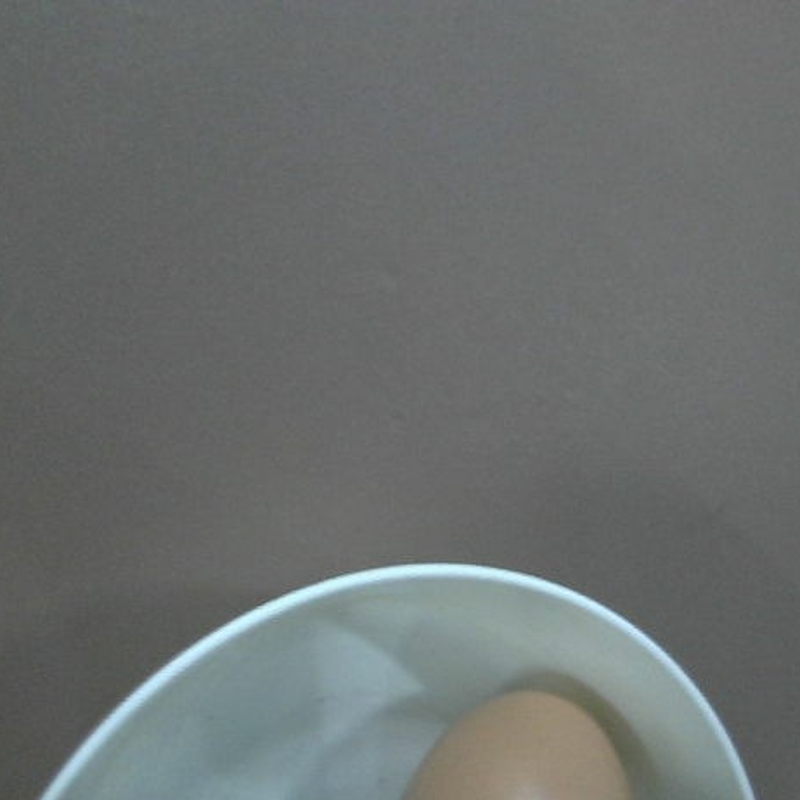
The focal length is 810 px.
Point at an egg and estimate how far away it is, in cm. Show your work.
Pixel: (527, 762)
Endpoints: (423, 761), (619, 761)
Size in the image = 619 - 423 = 196 px
Actual size ≈ 3.5 cm
Depth = focal length · actual size / size in the image = 810 · 3.5 / 196 = 14.5 cm
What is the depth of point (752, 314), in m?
0.20
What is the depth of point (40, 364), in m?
0.15
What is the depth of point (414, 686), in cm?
16.3
